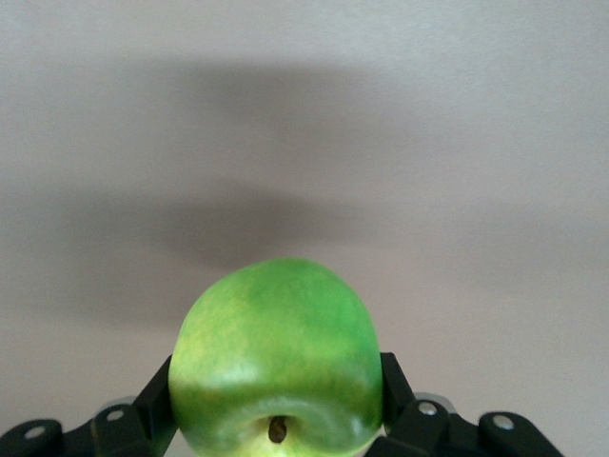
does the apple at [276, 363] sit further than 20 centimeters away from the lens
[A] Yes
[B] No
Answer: [B]
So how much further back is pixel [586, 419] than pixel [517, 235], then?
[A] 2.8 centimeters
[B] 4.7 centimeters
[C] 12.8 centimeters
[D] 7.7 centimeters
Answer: [D]
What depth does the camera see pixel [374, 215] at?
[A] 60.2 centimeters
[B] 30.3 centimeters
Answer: [B]
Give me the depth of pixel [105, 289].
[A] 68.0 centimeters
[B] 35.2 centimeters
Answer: [B]
